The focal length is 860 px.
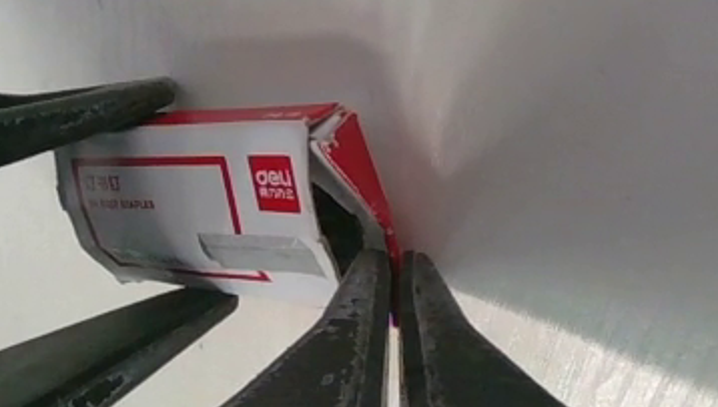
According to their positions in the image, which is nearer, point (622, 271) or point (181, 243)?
point (622, 271)

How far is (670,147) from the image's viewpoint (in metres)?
0.116

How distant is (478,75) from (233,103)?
55 mm

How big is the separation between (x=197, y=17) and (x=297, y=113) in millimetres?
34

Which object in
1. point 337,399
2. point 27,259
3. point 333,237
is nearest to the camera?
point 337,399

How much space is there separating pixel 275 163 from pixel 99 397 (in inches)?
2.07

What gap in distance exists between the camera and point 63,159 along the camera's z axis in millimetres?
174

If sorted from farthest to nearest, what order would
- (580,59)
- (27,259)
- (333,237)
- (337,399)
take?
(27,259)
(333,237)
(580,59)
(337,399)

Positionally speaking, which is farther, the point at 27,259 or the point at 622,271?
the point at 27,259

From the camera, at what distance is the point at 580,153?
125mm

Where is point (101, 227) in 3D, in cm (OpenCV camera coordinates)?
(-5.1, 0.5, 17.5)

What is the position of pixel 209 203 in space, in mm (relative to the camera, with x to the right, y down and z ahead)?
(-26, 0, 155)

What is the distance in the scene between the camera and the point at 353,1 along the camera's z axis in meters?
0.139

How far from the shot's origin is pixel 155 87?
16.6 centimetres

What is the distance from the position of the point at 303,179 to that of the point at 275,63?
2.7 cm

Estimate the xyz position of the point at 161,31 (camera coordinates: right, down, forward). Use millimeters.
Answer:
(-38, -34, 169)

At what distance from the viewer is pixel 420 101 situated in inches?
5.46

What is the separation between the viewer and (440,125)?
13.8 centimetres

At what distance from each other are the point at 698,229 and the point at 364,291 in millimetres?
48

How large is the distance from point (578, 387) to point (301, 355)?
0.209 ft

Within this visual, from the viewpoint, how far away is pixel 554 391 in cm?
14.6

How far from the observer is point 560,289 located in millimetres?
137

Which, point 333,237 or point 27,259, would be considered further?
point 27,259
